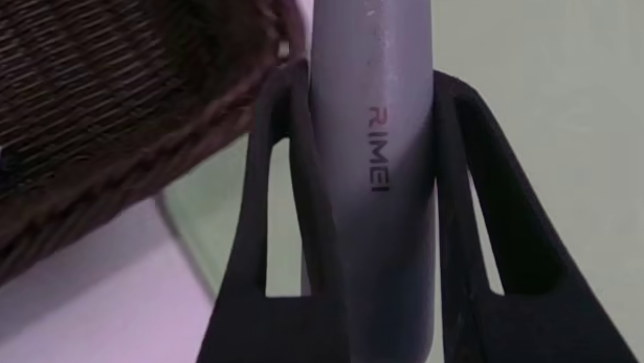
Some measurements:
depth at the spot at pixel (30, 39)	33.4 centimeters
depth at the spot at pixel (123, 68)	33.2 centimeters
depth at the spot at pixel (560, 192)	33.5 centimeters
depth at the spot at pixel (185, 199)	33.5 centimeters
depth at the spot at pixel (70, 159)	32.9 centimeters
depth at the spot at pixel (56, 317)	33.6 centimeters
